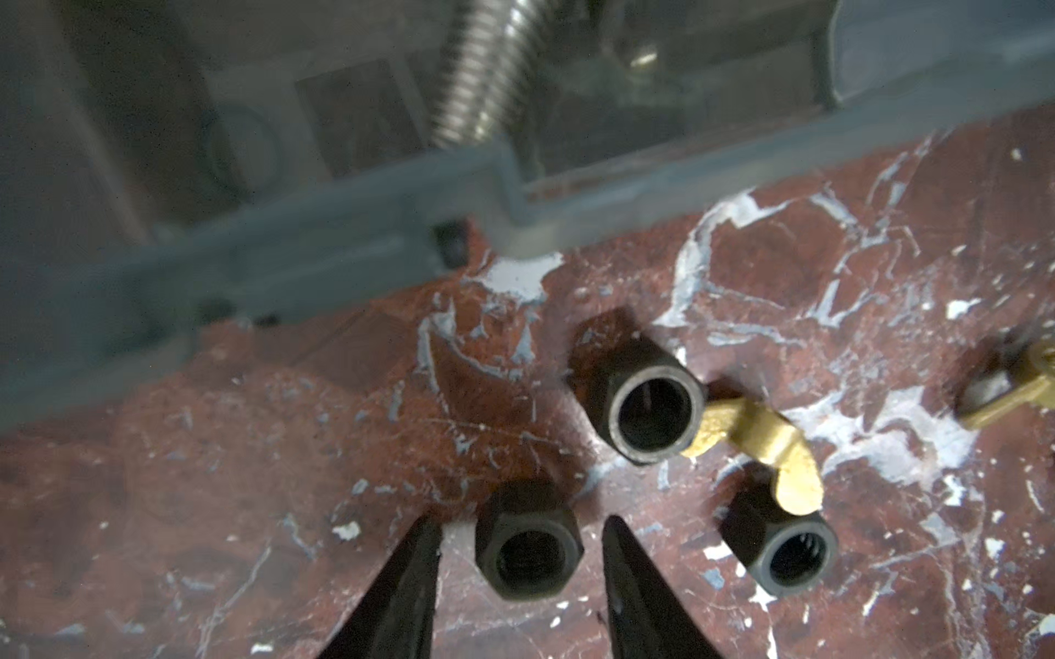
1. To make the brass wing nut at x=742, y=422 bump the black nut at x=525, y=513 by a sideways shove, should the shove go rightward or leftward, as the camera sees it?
leftward
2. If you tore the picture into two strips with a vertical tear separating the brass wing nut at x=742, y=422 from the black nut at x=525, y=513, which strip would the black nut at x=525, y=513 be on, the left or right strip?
left
